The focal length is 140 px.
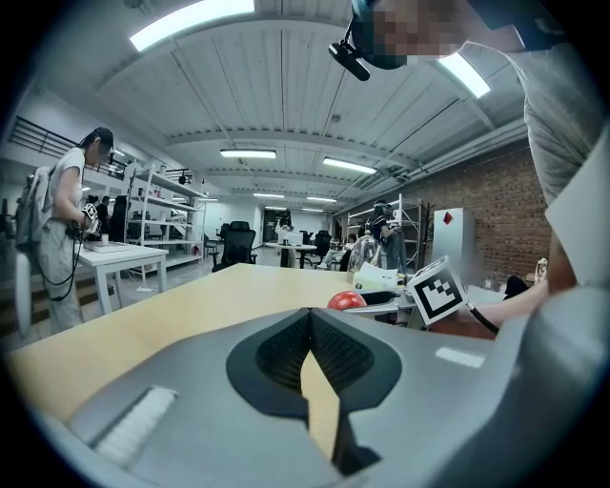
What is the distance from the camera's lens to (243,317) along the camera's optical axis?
0.279 m

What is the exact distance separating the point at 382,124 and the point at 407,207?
6.302 ft

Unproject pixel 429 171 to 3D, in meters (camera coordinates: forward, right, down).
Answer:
(2.219, 2.466, -1.411)

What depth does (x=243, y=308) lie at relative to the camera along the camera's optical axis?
1.049 feet

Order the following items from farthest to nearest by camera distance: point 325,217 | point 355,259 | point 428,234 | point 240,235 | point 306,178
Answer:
point 325,217
point 306,178
point 428,234
point 240,235
point 355,259

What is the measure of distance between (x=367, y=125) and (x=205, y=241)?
4951 mm

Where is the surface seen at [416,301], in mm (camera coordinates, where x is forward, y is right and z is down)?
(156, 144, 81)

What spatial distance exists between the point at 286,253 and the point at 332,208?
2866mm

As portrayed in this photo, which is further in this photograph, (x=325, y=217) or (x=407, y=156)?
(x=325, y=217)

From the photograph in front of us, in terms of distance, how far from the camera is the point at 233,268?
0.661 m

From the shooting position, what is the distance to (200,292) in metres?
0.355

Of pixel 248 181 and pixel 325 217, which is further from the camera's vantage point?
pixel 325 217

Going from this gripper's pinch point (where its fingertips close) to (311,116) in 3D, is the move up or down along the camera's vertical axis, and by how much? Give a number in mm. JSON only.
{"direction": "up", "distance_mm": 2036}

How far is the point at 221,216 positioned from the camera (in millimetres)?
4544

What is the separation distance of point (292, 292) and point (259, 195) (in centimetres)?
478.7

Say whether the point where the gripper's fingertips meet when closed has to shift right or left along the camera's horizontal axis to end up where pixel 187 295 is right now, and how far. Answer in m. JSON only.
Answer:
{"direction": "left", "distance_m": 0.340}

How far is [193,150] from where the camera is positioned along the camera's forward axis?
8.402 feet

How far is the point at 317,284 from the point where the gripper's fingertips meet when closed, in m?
0.459

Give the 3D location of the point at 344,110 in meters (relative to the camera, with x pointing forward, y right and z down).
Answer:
(1.659, 0.549, -1.942)

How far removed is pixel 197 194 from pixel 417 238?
540.9cm

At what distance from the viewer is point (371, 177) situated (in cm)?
350.4

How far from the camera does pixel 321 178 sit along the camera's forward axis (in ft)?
13.813

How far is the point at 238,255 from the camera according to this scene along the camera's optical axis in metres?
2.048

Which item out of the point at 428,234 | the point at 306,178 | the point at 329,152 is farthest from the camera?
the point at 306,178

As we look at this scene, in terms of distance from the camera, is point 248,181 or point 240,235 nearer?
point 240,235

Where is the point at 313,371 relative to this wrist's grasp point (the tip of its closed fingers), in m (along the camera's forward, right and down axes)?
(0.050, 0.000, 0.130)

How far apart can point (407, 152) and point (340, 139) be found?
4.802 feet
